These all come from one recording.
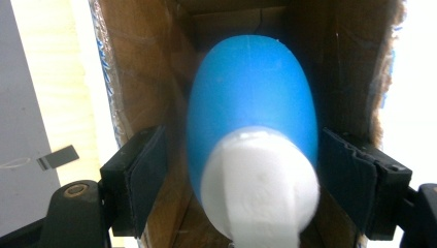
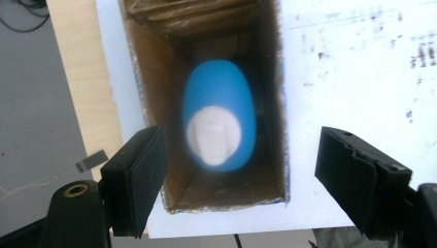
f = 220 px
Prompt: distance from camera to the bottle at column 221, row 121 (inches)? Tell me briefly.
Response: 5.8 inches or so.

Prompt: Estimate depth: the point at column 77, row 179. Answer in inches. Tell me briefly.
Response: Roughly 44.3 inches from the viewpoint.

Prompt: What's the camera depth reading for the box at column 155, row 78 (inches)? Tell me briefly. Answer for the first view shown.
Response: Its depth is about 4.7 inches.

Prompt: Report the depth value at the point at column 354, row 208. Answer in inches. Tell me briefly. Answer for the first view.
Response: Its depth is about 2.9 inches.

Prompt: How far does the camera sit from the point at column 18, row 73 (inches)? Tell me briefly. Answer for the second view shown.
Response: That's 41.7 inches.

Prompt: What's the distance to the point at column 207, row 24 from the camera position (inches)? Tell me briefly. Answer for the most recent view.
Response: Roughly 8.8 inches.

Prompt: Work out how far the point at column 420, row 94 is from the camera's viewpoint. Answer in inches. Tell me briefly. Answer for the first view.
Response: That's 9.1 inches.

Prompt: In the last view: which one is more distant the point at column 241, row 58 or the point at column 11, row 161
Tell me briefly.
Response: The point at column 11, row 161, it's more distant.

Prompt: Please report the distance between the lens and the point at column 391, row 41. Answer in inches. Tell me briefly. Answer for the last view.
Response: 11.3 inches from the camera.

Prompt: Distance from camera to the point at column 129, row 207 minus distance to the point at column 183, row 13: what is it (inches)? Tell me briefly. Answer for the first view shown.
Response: My estimate is -4.5 inches.

